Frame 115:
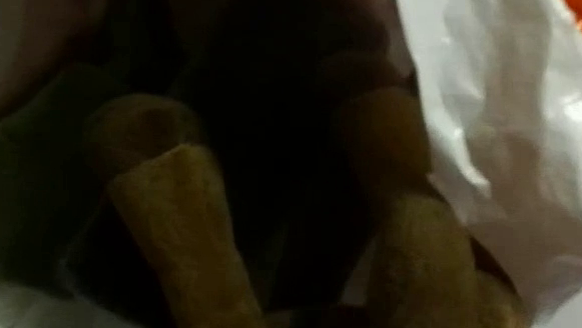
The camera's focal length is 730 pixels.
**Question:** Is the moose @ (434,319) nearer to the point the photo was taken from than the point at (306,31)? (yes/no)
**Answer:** Yes

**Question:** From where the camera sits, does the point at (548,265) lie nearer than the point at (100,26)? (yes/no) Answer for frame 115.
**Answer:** Yes

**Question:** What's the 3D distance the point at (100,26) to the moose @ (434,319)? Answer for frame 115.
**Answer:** 168 millimetres

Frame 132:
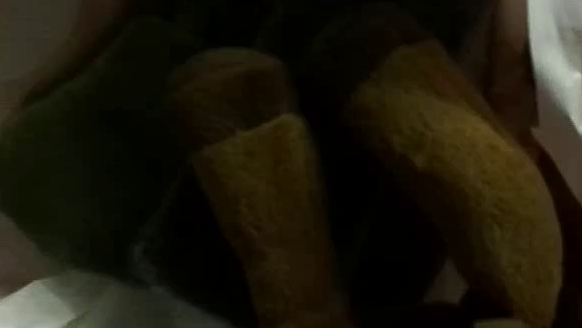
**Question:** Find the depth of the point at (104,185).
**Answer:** 210 millimetres

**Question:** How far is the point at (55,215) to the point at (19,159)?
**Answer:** 18 millimetres

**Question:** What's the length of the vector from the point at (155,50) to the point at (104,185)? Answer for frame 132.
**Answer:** 39 millimetres

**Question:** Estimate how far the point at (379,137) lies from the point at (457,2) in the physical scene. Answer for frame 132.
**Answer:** 58 millimetres

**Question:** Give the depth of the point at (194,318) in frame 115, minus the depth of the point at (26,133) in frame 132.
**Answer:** -35 millimetres

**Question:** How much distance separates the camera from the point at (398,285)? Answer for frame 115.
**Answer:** 168 millimetres

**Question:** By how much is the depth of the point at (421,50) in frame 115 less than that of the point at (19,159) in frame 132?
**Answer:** 47 millimetres

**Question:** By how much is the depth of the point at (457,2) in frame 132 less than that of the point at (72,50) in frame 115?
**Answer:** 93 millimetres

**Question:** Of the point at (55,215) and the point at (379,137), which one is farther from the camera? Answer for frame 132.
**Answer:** The point at (55,215)

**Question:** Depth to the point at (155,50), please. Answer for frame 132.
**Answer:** 209 millimetres

